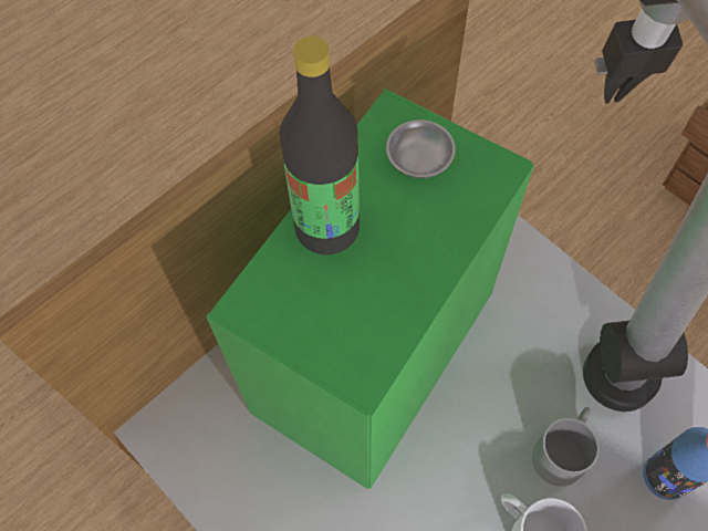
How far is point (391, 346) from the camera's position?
878 millimetres

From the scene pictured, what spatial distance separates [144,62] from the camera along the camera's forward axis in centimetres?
258.6

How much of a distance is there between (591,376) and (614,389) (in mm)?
38

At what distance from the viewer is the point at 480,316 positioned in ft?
4.264

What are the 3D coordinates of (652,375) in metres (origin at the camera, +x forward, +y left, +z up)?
(1.118, -0.415, -0.153)

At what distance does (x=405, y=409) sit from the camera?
1.072m

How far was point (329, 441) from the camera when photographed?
106.4cm

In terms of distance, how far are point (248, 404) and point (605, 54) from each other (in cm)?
69.4

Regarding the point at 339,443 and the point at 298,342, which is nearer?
the point at 298,342

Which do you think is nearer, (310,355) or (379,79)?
(310,355)

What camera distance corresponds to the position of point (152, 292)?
1.028 metres

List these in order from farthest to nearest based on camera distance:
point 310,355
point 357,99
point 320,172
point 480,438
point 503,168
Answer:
point 480,438 > point 357,99 > point 503,168 > point 310,355 > point 320,172

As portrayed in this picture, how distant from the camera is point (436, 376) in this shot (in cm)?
120.4

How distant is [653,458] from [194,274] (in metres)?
0.698

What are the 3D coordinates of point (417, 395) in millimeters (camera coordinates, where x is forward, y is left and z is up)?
(1112, -88, -179)

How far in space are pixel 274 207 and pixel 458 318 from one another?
29.4 centimetres

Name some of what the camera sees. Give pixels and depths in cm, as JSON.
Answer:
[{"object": "bottle", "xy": [688, 461], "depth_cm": 103.6}, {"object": "mug", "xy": [544, 516], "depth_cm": 115.5}]

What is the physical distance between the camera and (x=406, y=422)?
3.790 feet
